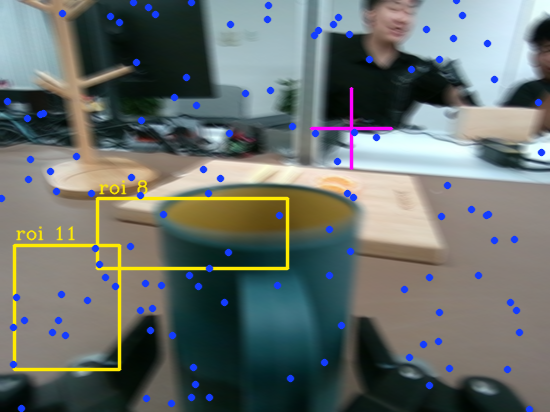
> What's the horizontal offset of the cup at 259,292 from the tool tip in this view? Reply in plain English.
The TCP must translate sideways to align with the cup at 259,292, by 0.2 inches right.
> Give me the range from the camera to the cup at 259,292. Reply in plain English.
Measured from the camera, the cup at 259,292 is 3.7 inches away.
